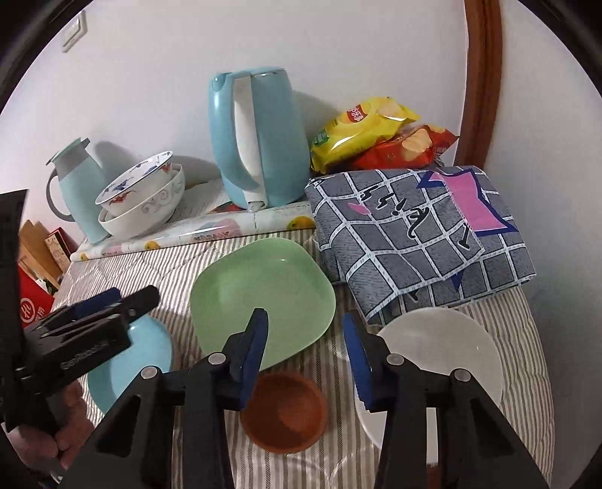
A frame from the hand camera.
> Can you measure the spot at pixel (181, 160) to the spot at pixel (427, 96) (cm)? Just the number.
51.9
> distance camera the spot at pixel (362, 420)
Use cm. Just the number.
11.6
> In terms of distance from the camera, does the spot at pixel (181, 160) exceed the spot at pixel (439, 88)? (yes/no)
Yes.
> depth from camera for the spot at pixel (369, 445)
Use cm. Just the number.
14.3
